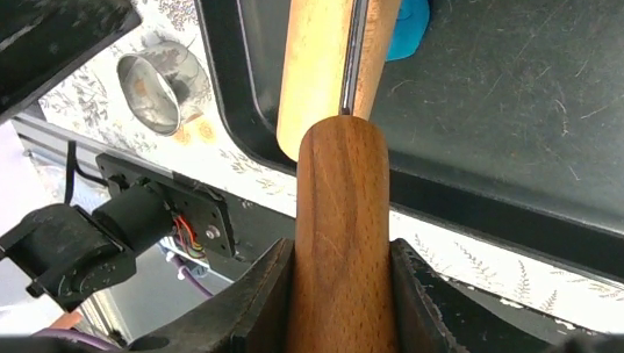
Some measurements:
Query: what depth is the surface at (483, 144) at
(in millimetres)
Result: 278 millimetres or so.
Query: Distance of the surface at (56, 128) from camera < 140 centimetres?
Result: Yes.
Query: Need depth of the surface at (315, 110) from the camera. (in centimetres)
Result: That's 20.2 centimetres.
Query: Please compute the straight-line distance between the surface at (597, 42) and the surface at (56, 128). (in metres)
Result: Around 0.601 metres, point to point.
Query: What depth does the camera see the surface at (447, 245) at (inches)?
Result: About 13.2 inches from the camera.
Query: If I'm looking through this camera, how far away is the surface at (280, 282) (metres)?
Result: It's about 0.113 metres away.
